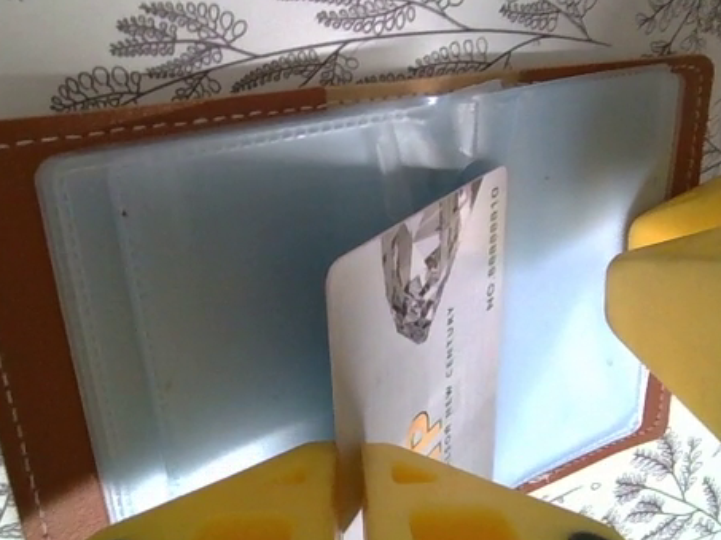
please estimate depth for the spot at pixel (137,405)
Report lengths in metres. 0.103 metres
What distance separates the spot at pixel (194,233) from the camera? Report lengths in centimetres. 9.7 centimetres
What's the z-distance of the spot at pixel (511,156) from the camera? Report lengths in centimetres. 12.2 centimetres
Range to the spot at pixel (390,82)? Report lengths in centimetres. 11.0 centimetres
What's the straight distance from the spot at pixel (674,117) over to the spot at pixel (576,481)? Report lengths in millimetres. 102 millimetres
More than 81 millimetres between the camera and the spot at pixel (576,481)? Yes
